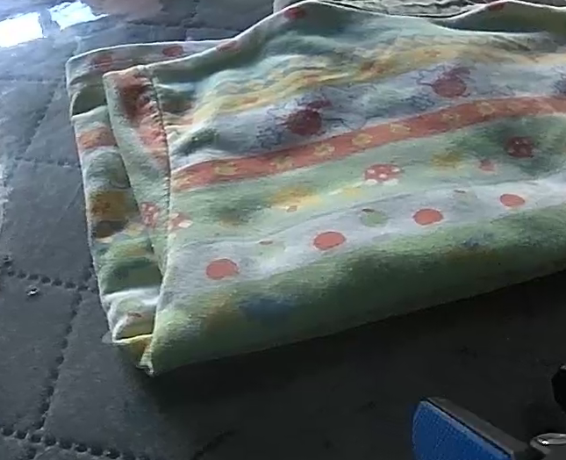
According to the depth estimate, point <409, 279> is 20.6cm from the camera.
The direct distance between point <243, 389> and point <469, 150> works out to 12.6cm.
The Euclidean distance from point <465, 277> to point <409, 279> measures 2.1cm.
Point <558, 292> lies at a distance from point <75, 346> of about 17.7cm.
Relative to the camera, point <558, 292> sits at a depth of 23.3cm.
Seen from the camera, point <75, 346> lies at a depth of 21.1cm.
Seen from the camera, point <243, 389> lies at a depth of 20.4cm.
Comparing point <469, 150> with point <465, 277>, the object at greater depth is point <469, 150>.
